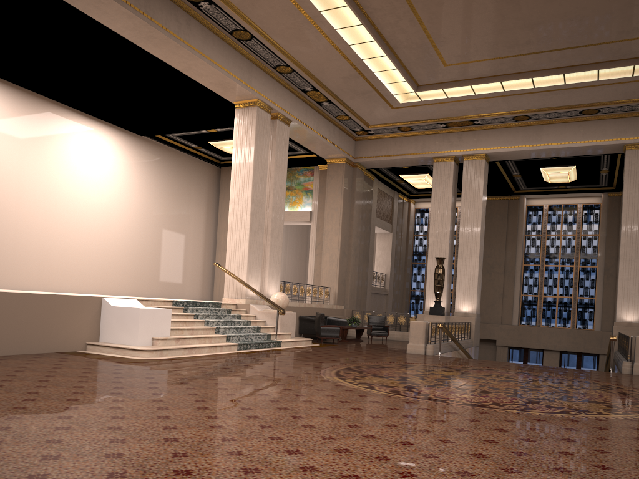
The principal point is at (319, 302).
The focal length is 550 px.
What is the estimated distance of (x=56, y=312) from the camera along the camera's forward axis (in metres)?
9.15

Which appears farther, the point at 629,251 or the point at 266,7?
the point at 629,251

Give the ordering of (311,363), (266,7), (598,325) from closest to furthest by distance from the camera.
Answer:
1. (311,363)
2. (266,7)
3. (598,325)

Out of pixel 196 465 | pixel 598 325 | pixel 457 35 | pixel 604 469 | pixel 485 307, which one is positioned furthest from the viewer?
pixel 485 307

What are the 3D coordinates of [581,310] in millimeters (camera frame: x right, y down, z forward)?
(11116, 328, 23346)

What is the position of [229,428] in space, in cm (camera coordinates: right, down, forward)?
(-73, 103, 450)

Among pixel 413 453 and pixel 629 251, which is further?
pixel 629 251

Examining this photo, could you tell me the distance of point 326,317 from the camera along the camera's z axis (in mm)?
18211

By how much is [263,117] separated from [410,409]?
11.1 meters

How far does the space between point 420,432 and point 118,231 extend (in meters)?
15.3

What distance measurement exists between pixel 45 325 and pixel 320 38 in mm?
8895

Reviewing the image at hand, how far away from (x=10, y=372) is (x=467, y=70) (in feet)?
42.2

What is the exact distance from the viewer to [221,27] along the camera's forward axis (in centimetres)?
1252

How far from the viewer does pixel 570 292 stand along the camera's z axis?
23557 mm

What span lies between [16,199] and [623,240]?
17130 millimetres

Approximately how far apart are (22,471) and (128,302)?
756 cm

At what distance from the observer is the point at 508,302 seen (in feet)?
79.0

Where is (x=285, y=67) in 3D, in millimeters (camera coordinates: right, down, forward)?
(-891, -6171, 14396)

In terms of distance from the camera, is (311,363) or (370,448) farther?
(311,363)

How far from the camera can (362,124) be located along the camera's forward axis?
1853cm

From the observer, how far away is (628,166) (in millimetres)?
16260

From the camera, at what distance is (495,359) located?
965 inches

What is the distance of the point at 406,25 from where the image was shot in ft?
40.5
